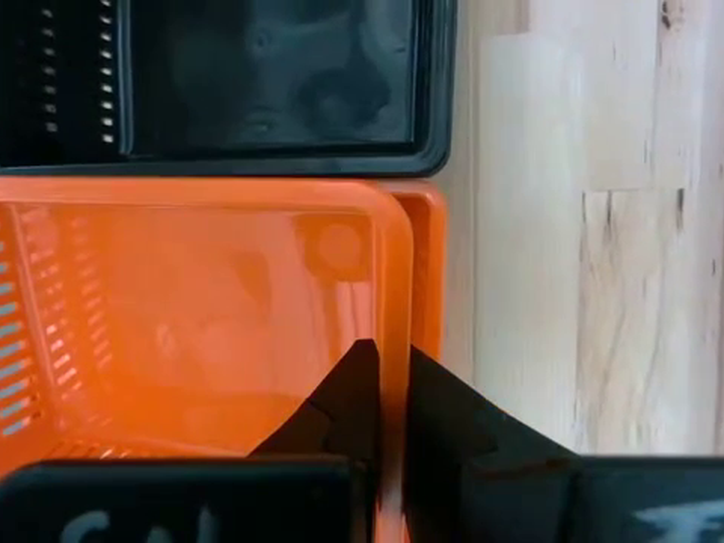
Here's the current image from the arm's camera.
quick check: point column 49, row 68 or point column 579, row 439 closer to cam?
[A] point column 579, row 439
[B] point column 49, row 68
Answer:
B
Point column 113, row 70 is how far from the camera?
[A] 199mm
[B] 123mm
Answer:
A
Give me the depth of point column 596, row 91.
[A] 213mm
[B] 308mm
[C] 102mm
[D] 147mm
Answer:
A
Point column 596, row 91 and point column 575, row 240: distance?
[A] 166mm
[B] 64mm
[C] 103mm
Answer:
B
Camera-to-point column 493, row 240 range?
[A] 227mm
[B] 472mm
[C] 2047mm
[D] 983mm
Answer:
A
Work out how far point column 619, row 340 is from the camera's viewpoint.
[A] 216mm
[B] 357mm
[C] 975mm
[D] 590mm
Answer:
A
